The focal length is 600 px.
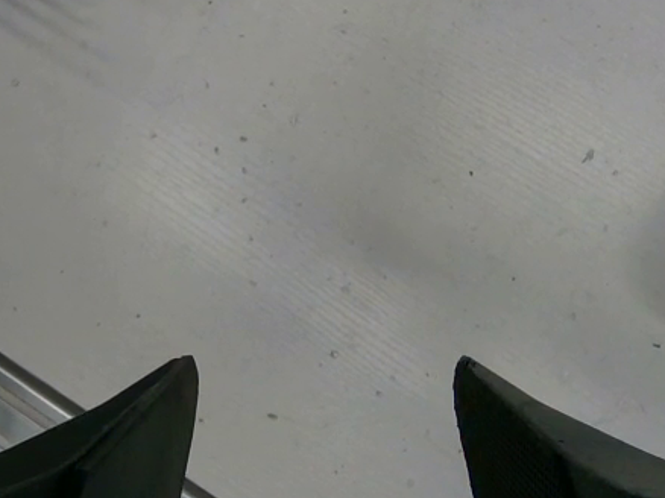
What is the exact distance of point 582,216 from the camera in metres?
0.29

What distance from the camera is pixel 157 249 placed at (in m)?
0.33

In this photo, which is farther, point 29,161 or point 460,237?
point 29,161

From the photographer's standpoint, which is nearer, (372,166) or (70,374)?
(372,166)

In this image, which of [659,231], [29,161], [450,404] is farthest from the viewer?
[29,161]

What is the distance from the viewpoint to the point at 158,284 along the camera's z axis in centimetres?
33.2

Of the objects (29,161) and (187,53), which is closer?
(187,53)

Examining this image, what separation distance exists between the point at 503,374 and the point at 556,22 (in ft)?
0.56

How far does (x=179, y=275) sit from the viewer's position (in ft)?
1.08

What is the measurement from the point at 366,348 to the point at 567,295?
0.10 meters

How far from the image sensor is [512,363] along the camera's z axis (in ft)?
1.00

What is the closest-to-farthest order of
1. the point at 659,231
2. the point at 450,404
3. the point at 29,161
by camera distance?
the point at 659,231, the point at 450,404, the point at 29,161

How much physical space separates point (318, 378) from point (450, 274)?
9.1cm

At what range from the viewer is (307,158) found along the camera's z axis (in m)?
0.31

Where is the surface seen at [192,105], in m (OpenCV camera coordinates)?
(-0.074, -0.075, 0.315)

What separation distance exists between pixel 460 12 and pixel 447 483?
241 millimetres

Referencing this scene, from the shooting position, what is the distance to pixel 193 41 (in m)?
0.31

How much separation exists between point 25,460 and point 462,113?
255 millimetres

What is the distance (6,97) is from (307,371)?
22.6 cm

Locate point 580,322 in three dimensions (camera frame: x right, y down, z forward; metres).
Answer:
(0.123, 0.037, 0.296)

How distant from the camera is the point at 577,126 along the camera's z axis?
11.23 inches

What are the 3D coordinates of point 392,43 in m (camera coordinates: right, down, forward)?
(0.029, -0.100, 0.295)

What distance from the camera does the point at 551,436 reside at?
9.3cm
